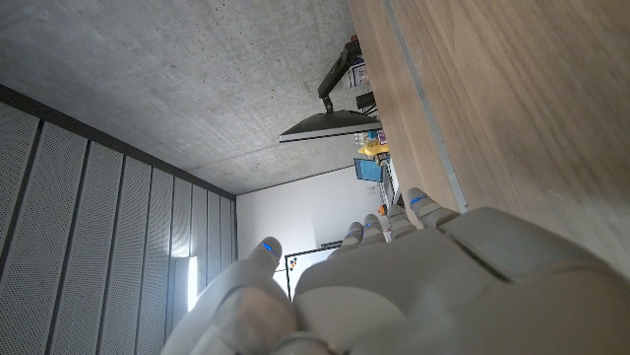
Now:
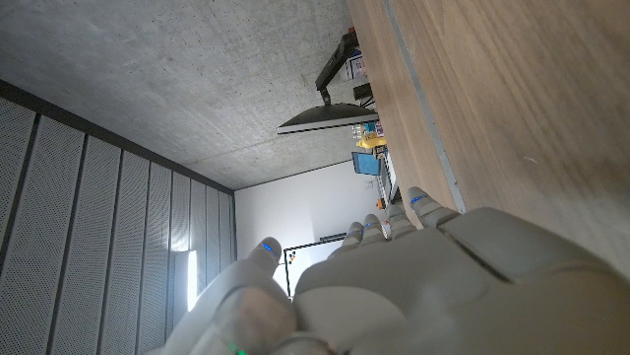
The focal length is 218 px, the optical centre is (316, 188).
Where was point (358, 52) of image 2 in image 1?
[361, 60]
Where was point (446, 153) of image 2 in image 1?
[456, 173]
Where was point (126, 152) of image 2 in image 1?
[128, 158]
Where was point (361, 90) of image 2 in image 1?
[364, 99]
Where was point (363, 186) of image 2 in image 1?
[365, 192]
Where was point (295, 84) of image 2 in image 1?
[298, 91]
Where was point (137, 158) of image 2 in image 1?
[139, 163]
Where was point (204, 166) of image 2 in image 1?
[206, 171]
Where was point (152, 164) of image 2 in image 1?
[154, 169]
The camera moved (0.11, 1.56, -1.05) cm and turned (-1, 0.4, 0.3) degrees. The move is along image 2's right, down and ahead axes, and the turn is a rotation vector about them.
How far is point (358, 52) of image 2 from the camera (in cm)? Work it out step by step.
Same point in image 1: (361, 60)
Lens distortion: small, but non-square pixels can throw off triangulation
Depth ~ 94.1 cm
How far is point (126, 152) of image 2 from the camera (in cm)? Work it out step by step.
Same point in image 1: (128, 158)
Lens distortion: small
With the camera's turn undone = (128, 158) rotated by (1, -0.4, -0.3) degrees = (125, 155)
Shift in y = 155 - 152 = 3 px, too small to triangulate
Depth ~ 148.2 cm
